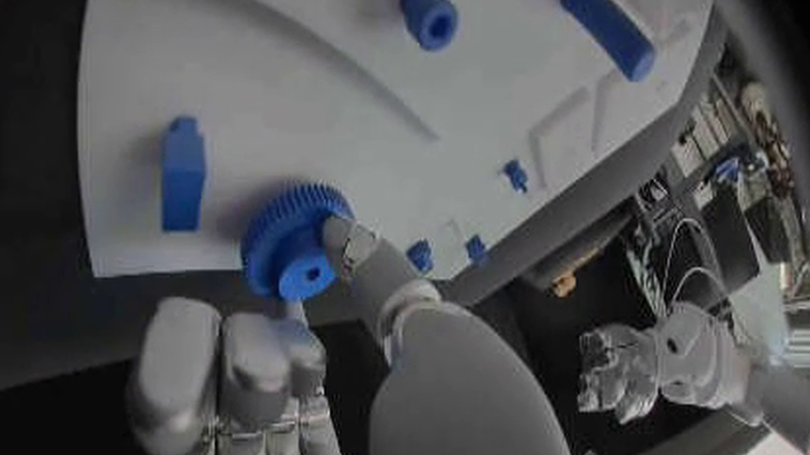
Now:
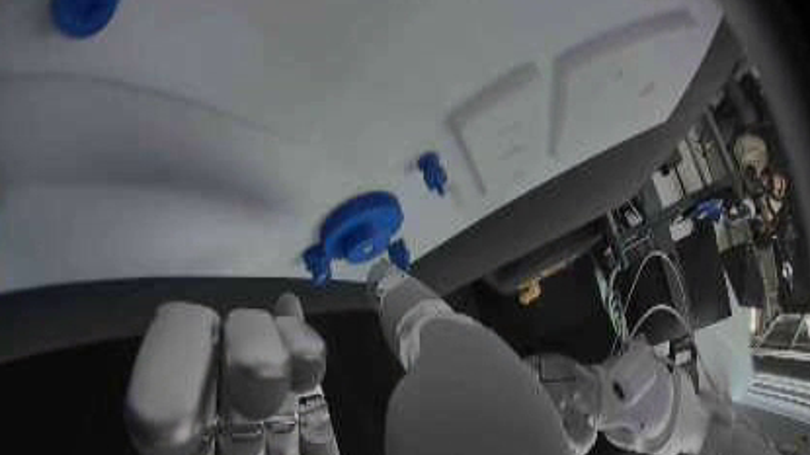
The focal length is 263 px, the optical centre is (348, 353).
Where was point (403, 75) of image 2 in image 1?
[511, 105]
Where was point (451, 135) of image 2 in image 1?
[529, 146]
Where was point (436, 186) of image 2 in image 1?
[520, 186]
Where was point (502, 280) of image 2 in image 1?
[539, 274]
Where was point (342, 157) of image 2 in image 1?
[459, 165]
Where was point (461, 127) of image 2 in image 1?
[539, 139]
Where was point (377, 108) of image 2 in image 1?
[491, 129]
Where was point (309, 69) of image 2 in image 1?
[466, 100]
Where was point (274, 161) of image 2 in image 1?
[418, 166]
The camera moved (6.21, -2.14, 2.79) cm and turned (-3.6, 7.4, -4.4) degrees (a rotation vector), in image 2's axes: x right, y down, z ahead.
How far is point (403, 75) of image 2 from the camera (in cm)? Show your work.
In image 1: (511, 105)
Lens distortion: too large to triangulate
Depth by eye: about 7.9 cm
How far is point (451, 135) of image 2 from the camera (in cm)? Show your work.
In image 1: (529, 146)
Lens distortion: too large to triangulate
Depth by eye: about 12.0 cm
